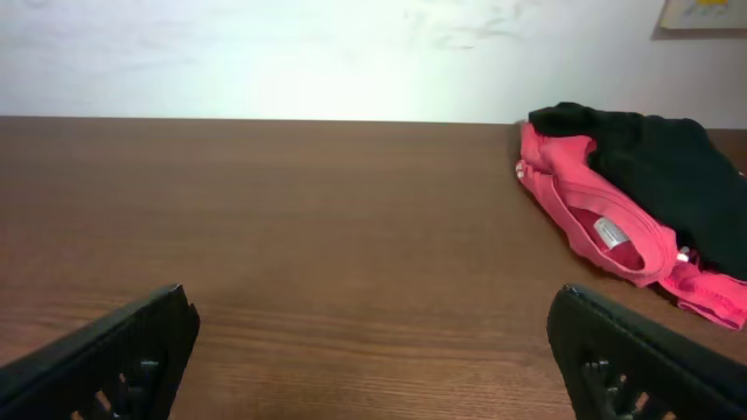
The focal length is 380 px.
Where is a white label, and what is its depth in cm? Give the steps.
Location: (613, 235)
Edges: (599, 218), (619, 244)
Size in the image = √((619 − 599)² + (244 − 218)²) = 33 px
True size ≈ 2.9 cm
Distance from the camera = focal length × true size ÷ size in the image = 380 × 2.9 ÷ 33 = 33.4 cm
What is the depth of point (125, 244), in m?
0.374
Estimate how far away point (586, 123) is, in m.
0.460
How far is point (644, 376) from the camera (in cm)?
7.0
